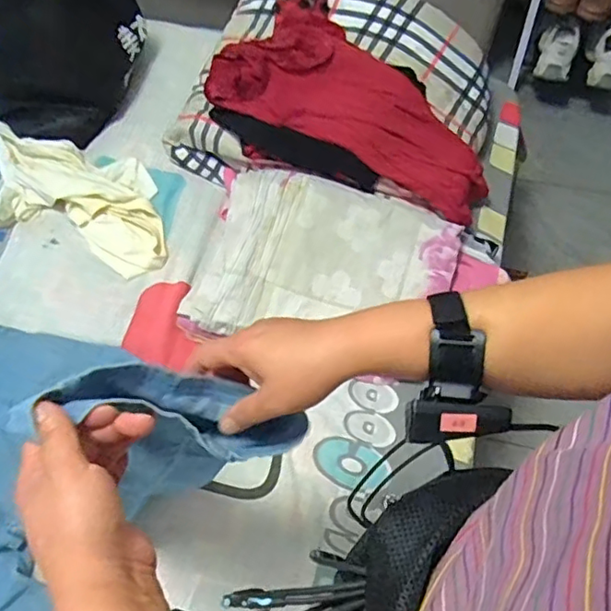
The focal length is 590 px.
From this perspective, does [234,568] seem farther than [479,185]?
No

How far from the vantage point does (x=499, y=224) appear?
1127mm

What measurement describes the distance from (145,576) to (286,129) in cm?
80.1

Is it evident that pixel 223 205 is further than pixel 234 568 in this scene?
Yes

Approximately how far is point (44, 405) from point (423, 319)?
241mm

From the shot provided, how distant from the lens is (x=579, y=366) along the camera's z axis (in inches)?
14.00

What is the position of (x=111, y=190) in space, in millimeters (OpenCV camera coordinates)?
(-362, -215, 1145)

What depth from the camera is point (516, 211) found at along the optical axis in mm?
1649

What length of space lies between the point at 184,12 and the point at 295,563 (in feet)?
5.74

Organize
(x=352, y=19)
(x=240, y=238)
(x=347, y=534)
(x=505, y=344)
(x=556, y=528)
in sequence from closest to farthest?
(x=556, y=528) → (x=505, y=344) → (x=347, y=534) → (x=240, y=238) → (x=352, y=19)

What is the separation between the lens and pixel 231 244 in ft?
3.25

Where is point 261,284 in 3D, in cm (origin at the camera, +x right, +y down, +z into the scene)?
(-6.9, -3.3, 95.8)

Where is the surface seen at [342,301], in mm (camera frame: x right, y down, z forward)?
(61, -5, 953)

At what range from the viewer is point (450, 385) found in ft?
1.31

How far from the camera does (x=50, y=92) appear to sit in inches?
47.12

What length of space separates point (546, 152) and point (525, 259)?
0.37 metres

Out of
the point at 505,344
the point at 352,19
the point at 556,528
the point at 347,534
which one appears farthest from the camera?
the point at 352,19

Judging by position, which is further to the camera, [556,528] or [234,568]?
[234,568]

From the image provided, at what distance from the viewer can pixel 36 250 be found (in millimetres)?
1119

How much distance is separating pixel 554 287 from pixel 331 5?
961mm

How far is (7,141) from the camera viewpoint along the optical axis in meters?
1.23

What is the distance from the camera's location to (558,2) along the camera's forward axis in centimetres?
169.1

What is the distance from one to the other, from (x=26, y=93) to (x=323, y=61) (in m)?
0.58
